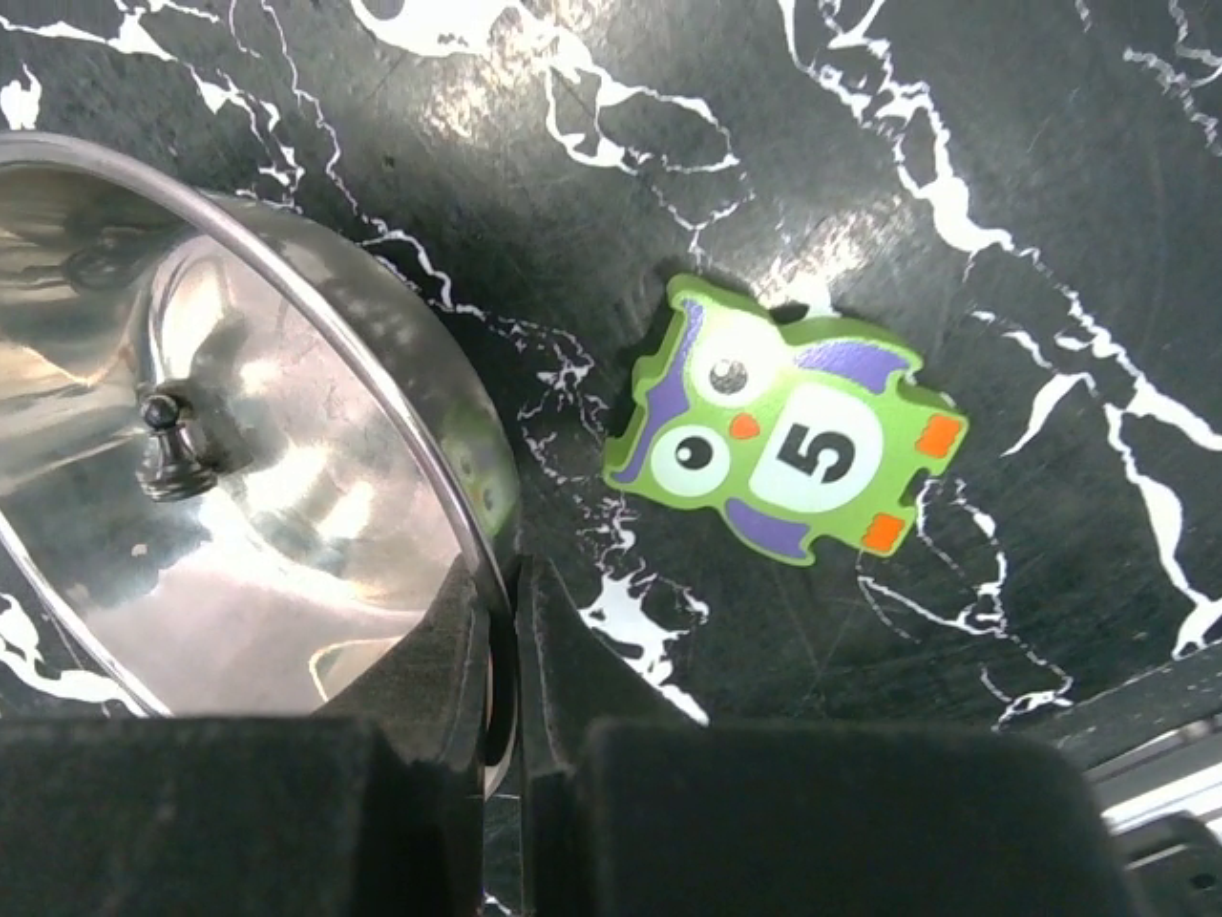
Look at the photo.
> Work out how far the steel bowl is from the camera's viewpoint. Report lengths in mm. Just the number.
189
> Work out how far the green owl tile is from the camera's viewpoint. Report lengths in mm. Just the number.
179
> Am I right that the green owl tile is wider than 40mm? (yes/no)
yes
